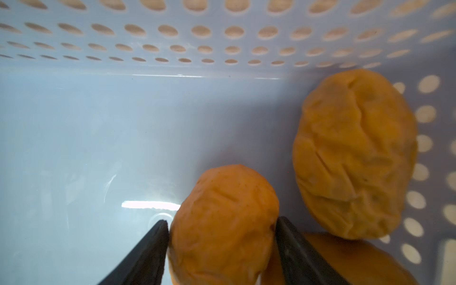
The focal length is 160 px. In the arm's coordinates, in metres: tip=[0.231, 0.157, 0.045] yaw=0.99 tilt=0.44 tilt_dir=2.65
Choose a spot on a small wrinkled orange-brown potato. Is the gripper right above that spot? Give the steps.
Small wrinkled orange-brown potato: at (222, 222)
Going straight down, the gripper lands at: (223, 228)
Offset right in the picture ≈ 0.001 m
Offset up in the picture ≈ 0.014 m
Picture right, in the arm's axes = (cos(yaw), sin(yaw)) = (cos(0.99), sin(0.99)) = (0.549, 0.836)
Picture up, in the arm's axes = (-sin(yaw), cos(yaw)) = (-0.836, 0.549)
Move = offset right × picture right + offset up × picture up = 0.001 × (0.549, 0.836) + 0.014 × (-0.836, 0.549) = (-0.011, 0.009) m
New position = tip + move = (0.231, 0.157) + (-0.011, 0.009) = (0.220, 0.166) m
Distance to move = √((-0.011)² + 0.009²) = 0.014 m
Lined up (within 0.02 m)? 0.014 < 0.02, so yes
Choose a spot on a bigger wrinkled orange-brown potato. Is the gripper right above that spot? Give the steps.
Bigger wrinkled orange-brown potato: at (352, 153)
Going straight down, the gripper lands at: (223, 228)
Offset right in the picture ≈ 0.063 m
Offset up in the picture ≈ 0.044 m
Picture right, in the arm's axes = (cos(yaw), sin(yaw)) = (cos(0.99), sin(0.99)) = (0.549, 0.836)
Picture up, in the arm's axes = (-sin(yaw), cos(yaw)) = (-0.836, 0.549)
Move = offset right × picture right + offset up × picture up = 0.063 × (0.549, 0.836) + 0.044 × (-0.836, 0.549) = (-0.002, 0.077) m
New position = tip + move = (0.231, 0.157) + (-0.002, 0.077) = (0.229, 0.234) m
Distance to move = √((-0.002)² + 0.077²) = 0.077 m
Lined up (within 0.02 m)? 0.077 ≥ 0.02, so no
